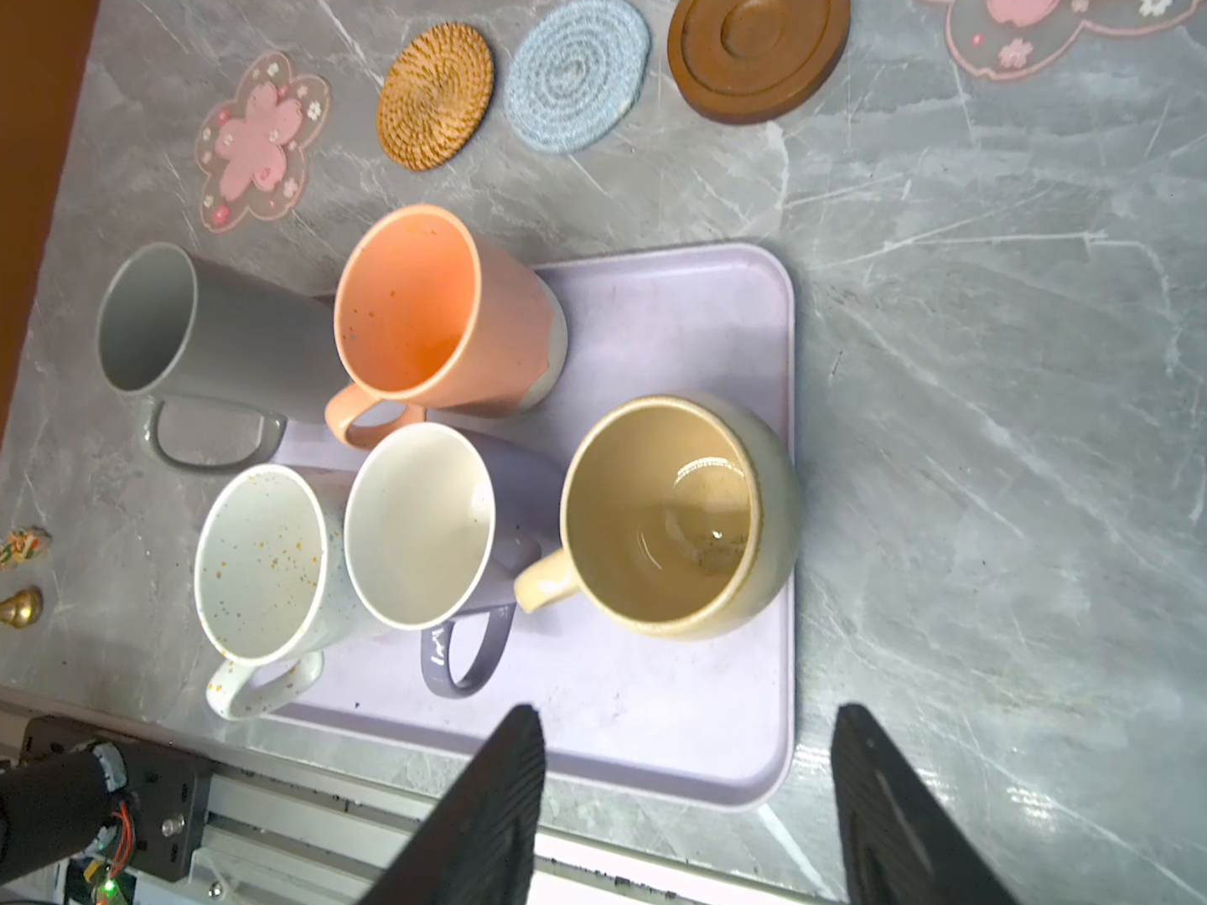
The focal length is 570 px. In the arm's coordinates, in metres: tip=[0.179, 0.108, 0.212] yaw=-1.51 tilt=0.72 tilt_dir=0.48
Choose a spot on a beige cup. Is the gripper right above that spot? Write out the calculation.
Beige cup: at (676, 515)
Where the gripper would land: (815, 590)
Error right in the picture ≈ -0.070 m
Error up in the picture ≈ 0.034 m
Picture right, in the arm's axes = (cos(yaw), sin(yaw)) = (cos(-1.51), sin(-1.51)) = (0.061, -0.998)
Picture up, in the arm's axes = (-sin(yaw), cos(yaw)) = (0.998, 0.061)
Move = error right · picture right + error up · picture up = -0.070 · (0.061, -0.998) + 0.034 · (0.998, 0.061) = (0.030, 0.072) m
Target = tip + move = (0.179, 0.108) + (0.030, 0.072) = (0.209, 0.180) m
Length of the move = √(0.030² + 0.072²) = 0.078 m
Lined up (within 0.02 m)? 0.078 ≥ 0.02, so no
